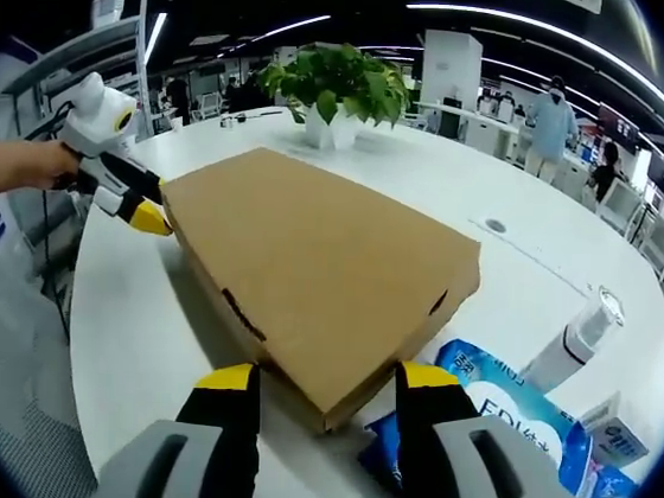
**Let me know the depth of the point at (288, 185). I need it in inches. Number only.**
8.4

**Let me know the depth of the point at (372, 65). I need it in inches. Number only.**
18.5

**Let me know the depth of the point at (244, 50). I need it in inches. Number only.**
177.3

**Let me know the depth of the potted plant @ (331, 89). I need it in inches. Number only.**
18.7

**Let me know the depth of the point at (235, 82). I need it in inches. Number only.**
188.1

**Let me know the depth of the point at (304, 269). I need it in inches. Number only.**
5.2

